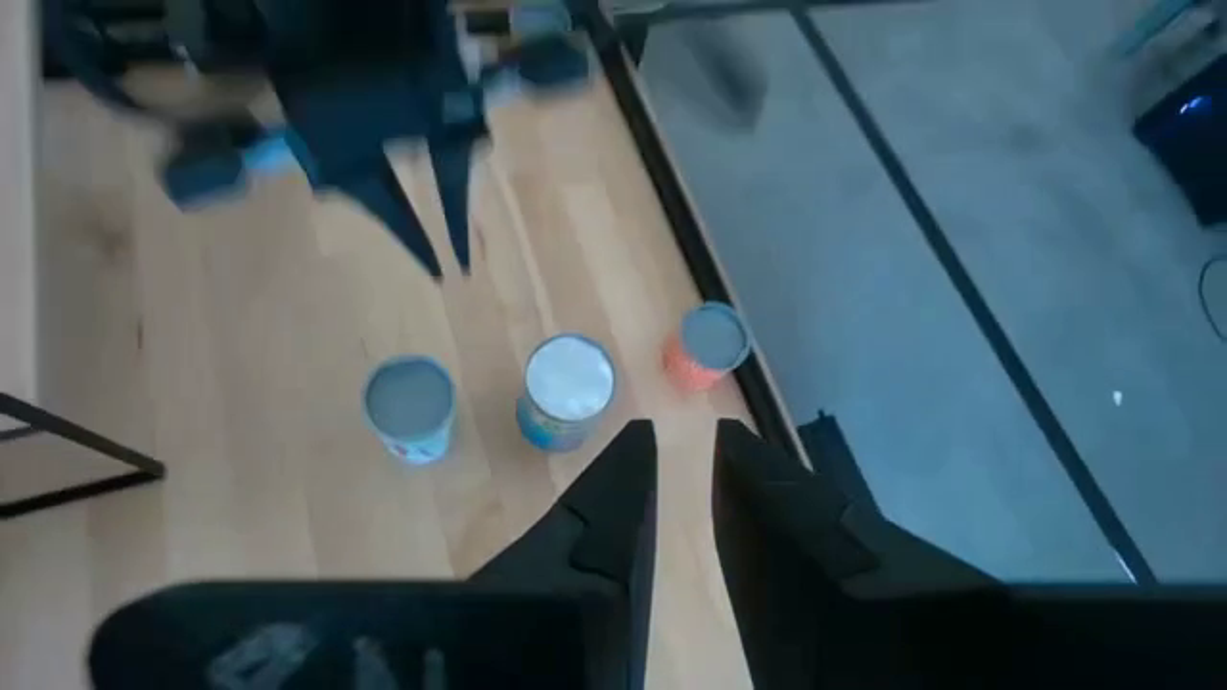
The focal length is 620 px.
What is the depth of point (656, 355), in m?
0.584
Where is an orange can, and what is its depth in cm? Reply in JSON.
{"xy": [710, 345], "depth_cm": 53.6}
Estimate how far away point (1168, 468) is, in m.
1.702
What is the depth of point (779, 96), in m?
2.001
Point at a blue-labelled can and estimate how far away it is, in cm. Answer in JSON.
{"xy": [568, 372], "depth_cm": 46.1}
